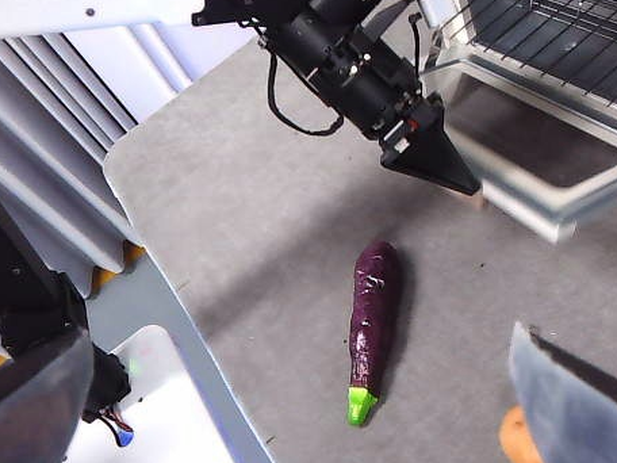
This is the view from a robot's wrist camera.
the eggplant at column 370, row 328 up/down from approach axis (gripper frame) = down: 7.9 in
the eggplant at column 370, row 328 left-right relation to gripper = right
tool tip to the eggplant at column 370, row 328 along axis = 14.0 in
